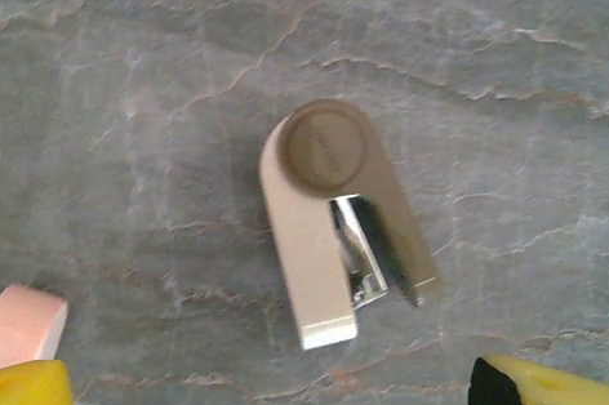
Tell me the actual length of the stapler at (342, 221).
About 5.8 cm
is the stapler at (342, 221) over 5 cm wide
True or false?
False
